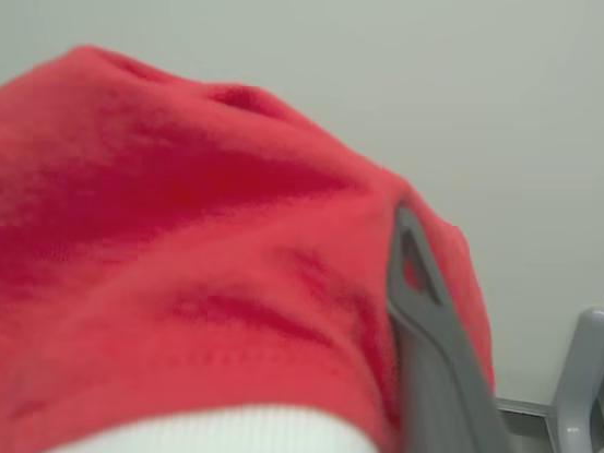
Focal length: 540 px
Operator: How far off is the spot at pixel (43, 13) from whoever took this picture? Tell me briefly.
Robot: Relative to the camera, the spot at pixel (43, 13) sits at a depth of 60.2 cm.
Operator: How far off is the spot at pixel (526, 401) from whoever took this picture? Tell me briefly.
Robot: Relative to the camera, the spot at pixel (526, 401) sits at a depth of 68.4 cm.
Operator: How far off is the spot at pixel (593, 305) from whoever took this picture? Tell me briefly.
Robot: Relative to the camera, the spot at pixel (593, 305) sits at a depth of 59.6 cm.
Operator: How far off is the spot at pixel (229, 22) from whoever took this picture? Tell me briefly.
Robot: Relative to the camera, the spot at pixel (229, 22) sits at a depth of 55.3 cm.
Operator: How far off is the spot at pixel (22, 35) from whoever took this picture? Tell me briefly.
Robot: Relative to the camera, the spot at pixel (22, 35) sits at a depth of 62.1 cm.
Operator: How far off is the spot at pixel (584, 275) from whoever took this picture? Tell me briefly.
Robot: Relative to the camera, the spot at pixel (584, 275) sits at a depth of 58.2 cm.
